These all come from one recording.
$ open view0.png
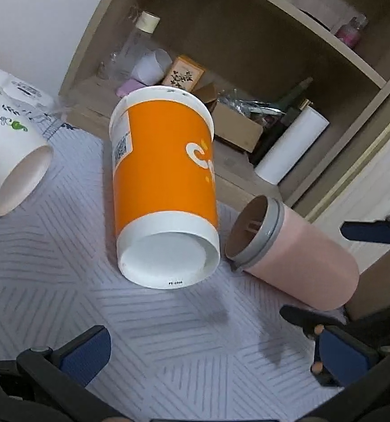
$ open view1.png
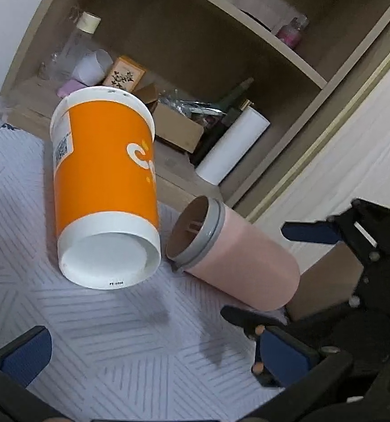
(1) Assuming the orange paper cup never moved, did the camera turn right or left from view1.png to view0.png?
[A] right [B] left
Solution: B
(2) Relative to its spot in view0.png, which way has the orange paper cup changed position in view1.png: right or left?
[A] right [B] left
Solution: B
